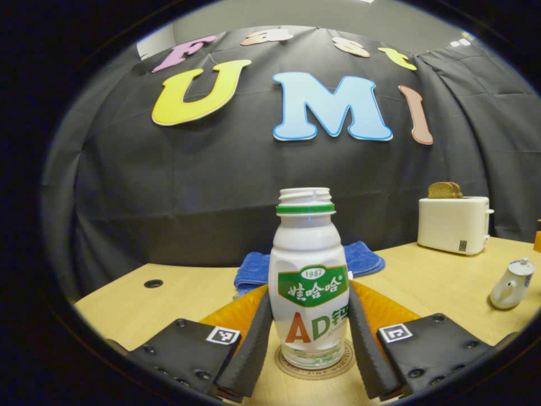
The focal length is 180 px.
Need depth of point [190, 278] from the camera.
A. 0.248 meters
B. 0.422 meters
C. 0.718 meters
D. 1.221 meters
B
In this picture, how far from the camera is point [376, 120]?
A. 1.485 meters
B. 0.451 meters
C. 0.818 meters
B
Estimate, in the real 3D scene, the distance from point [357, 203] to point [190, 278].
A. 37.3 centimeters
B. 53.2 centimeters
B
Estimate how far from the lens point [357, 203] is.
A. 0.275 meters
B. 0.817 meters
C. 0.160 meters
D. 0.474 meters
D
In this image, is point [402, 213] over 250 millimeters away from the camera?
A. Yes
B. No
A
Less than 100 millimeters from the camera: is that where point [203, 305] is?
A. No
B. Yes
A
